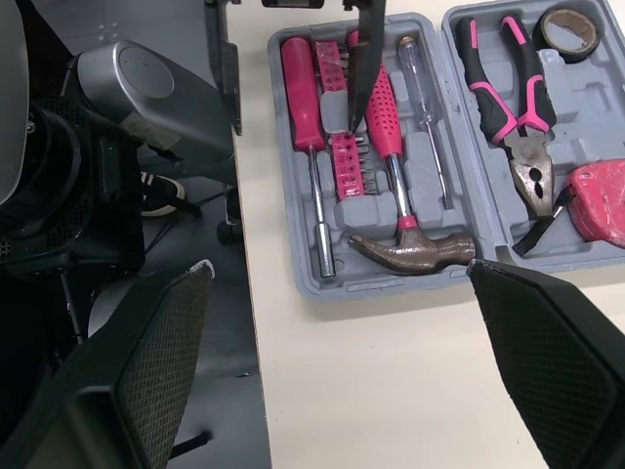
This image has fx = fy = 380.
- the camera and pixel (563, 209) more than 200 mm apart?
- yes
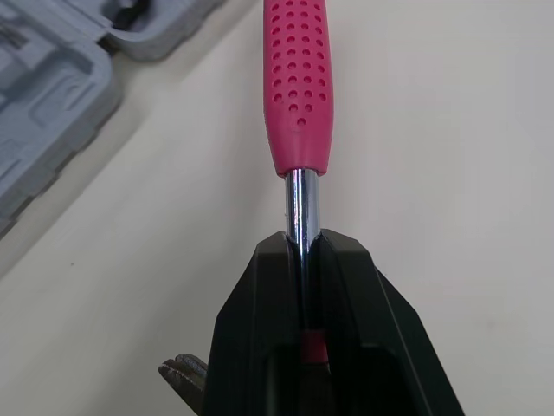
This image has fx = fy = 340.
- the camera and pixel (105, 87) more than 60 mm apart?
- yes
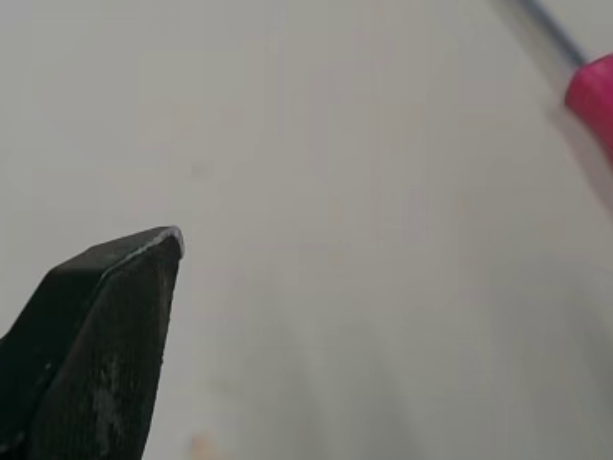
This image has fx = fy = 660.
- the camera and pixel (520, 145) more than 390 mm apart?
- no
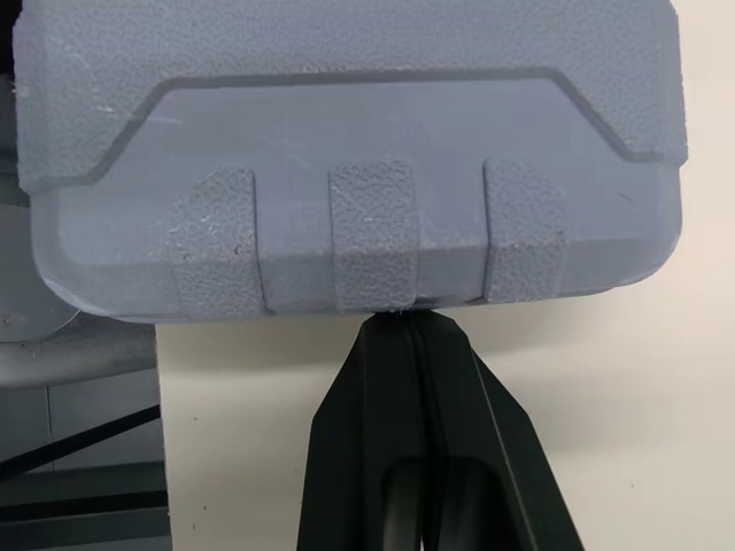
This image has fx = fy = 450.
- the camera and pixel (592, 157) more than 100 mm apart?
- no
